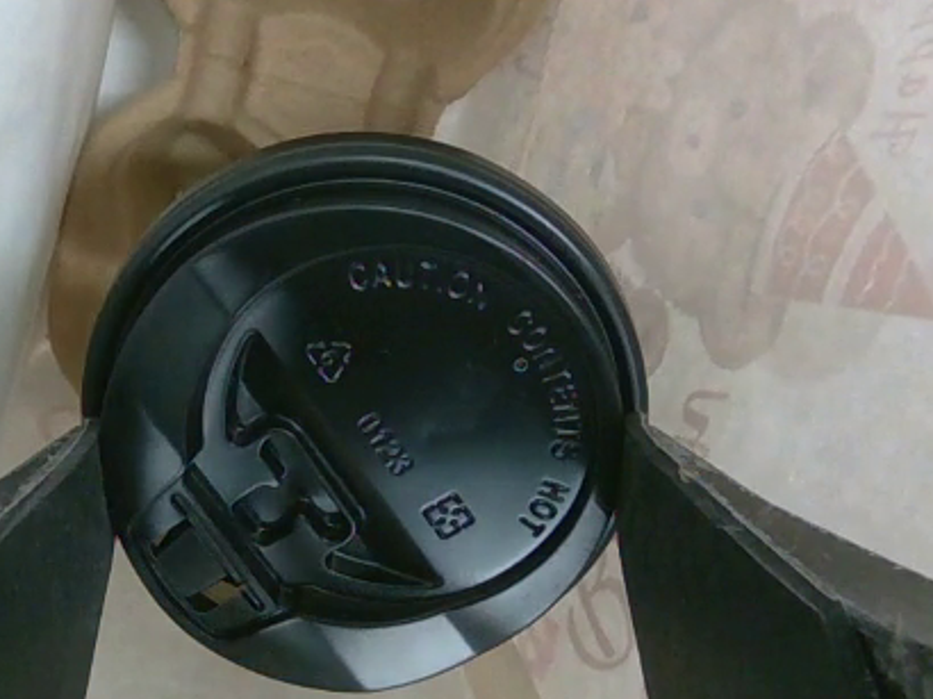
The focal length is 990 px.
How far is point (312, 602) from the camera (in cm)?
14.9
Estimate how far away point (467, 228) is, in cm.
13.4
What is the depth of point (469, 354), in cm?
13.9
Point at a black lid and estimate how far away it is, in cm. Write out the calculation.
Position in the image: (365, 381)
Opposite edges: (243, 165), (486, 650)
Apparent size = √((486 - 243)² + (650 - 165)²) = 542 px
Real size ≈ 8.1 cm
Depth = focal length · real size / apparent size = 990 · 8.1 / 542 = 14.8 cm
